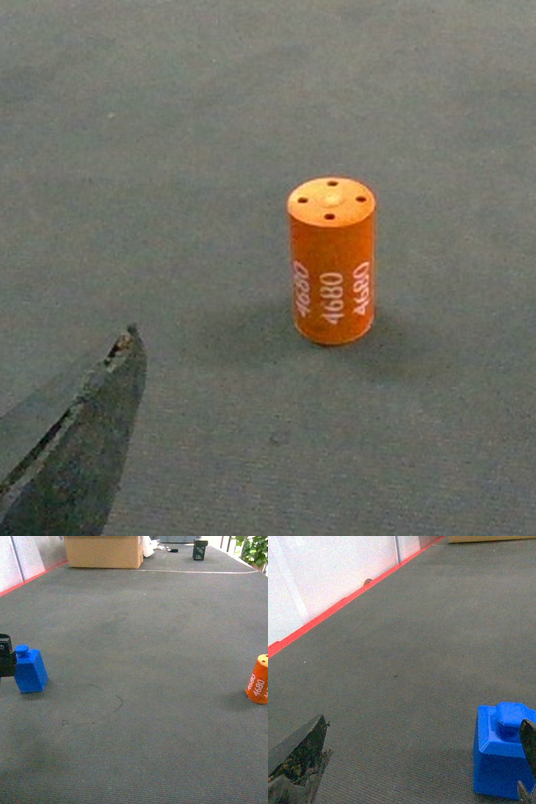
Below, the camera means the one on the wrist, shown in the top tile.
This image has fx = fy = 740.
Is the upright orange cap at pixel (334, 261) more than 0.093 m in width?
No

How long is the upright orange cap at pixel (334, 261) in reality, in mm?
91 mm

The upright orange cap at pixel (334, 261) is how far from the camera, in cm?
37.2 cm

